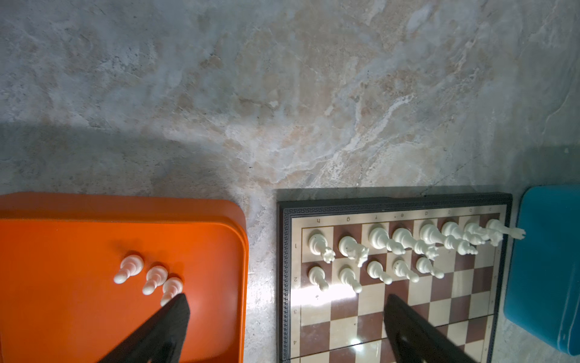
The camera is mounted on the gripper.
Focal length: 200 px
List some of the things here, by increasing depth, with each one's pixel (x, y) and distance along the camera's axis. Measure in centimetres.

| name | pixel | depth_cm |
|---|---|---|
| white chess piece | [132, 265] | 16.3 |
| white chess piece | [157, 275] | 16.8 |
| white chess piece | [173, 286] | 17.4 |
| white chess piece | [318, 244] | 18.3 |
| white chess piece | [462, 246] | 18.6 |
| white chess piece | [316, 275] | 18.8 |
| white chess piece | [348, 246] | 19.0 |
| white chess piece | [379, 238] | 19.6 |
| white chess piece | [347, 276] | 19.7 |
| white chess piece | [375, 270] | 20.3 |
| chessboard | [334, 286] | 20.4 |
| white chess piece | [402, 236] | 20.4 |
| white chess piece | [496, 237] | 20.8 |
| white chess piece | [400, 267] | 21.1 |
| white chess piece | [423, 265] | 21.8 |
| white chess piece | [516, 233] | 21.8 |
| white chess piece | [474, 228] | 22.8 |

